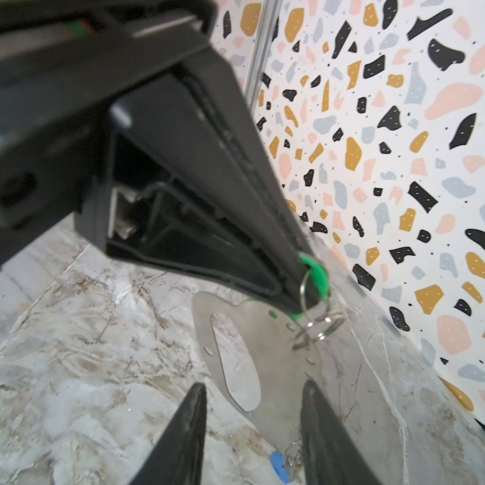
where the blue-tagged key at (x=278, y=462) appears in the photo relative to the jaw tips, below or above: below
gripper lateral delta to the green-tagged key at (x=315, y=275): 2 centimeters to the right
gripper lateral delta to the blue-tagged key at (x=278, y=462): 3 centimeters to the right
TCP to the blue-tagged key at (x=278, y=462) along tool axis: 11 centimeters
